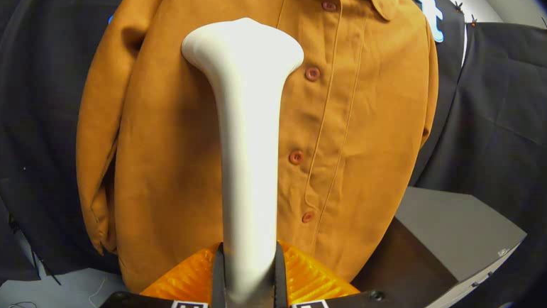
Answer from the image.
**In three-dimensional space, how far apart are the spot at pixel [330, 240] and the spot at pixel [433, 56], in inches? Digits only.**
13.4

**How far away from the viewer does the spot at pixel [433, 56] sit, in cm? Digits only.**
25.9

